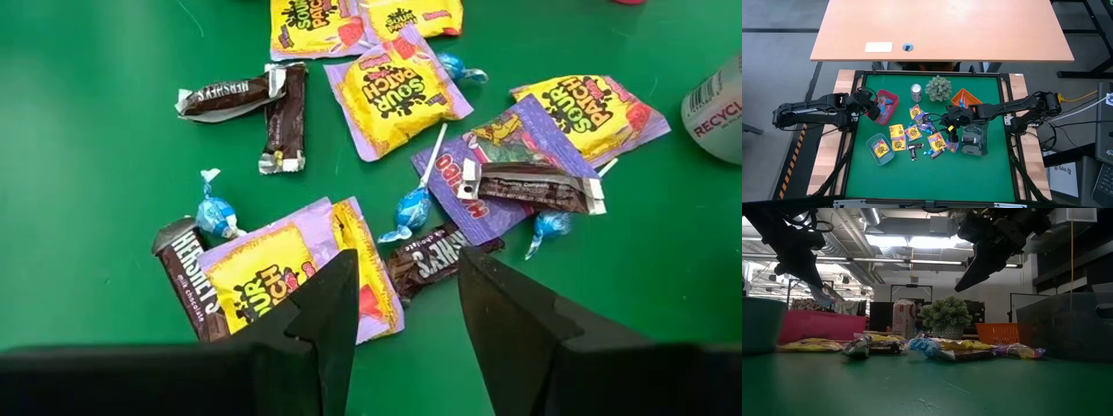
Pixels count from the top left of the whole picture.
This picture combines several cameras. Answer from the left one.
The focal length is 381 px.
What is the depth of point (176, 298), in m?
0.218
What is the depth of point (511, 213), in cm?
22.0
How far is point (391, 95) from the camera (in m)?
0.243
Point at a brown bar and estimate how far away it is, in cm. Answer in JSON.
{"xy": [431, 260], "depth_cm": 20.2}
